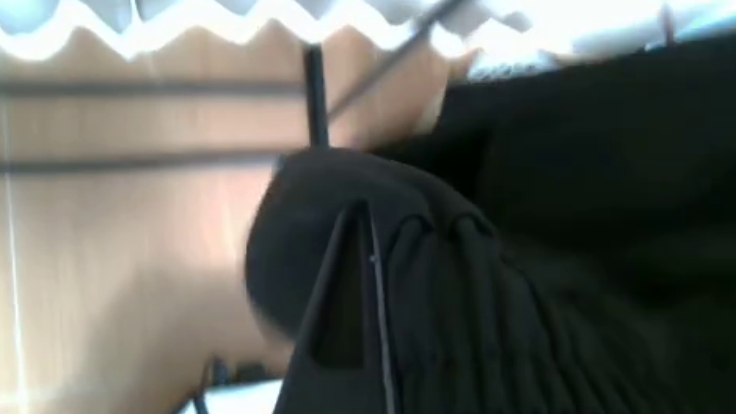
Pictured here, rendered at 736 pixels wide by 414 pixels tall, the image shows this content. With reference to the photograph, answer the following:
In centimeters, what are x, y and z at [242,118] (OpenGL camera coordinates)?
(-28.9, 20.5, -120.0)

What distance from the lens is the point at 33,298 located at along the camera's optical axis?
100.8cm

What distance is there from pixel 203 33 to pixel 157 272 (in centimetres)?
55.2

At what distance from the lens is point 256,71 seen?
122.7cm

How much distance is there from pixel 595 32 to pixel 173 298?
132.7 cm

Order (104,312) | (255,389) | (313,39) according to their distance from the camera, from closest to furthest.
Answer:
1. (255,389)
2. (104,312)
3. (313,39)

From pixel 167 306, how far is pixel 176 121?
1.341 ft

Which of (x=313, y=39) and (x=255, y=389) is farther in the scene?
(x=313, y=39)

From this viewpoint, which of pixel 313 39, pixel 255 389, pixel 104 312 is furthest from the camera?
pixel 313 39

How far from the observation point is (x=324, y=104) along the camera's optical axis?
124.2 centimetres

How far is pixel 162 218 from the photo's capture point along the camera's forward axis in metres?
1.113

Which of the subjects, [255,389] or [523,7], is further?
[523,7]

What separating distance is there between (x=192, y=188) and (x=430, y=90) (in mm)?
673

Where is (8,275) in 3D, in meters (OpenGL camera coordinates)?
(-0.715, -0.136, -0.998)

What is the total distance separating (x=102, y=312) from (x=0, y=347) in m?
0.192

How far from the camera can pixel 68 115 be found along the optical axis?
1073 millimetres

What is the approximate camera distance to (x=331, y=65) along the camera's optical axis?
4.255 feet

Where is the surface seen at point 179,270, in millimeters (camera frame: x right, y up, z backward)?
(-410, -139, -1112)

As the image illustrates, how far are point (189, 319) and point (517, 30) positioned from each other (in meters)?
1.126

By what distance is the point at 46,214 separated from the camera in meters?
1.036

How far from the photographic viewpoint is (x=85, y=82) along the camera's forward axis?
1091mm

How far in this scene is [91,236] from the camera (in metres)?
1.060

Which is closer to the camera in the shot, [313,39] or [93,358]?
[93,358]
